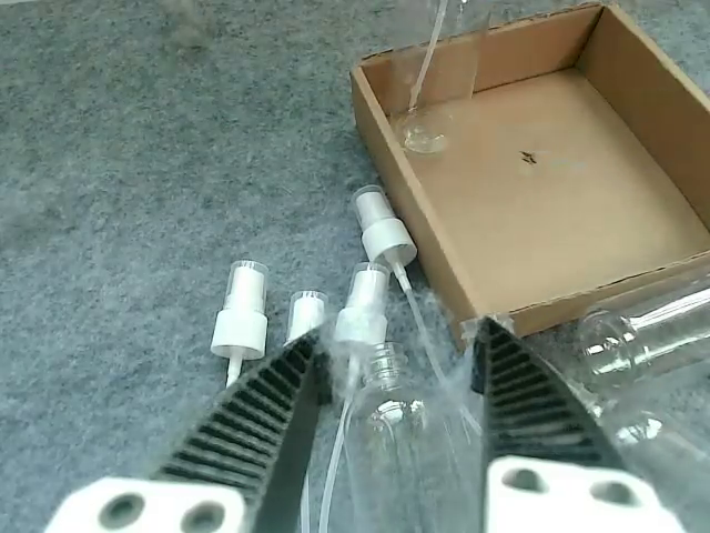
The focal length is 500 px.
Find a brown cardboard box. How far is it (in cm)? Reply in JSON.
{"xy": [554, 189], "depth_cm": 26.4}
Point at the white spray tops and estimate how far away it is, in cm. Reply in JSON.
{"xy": [241, 311], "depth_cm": 21.4}
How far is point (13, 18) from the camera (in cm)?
34.1
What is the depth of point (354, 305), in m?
0.218
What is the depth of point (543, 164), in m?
0.272
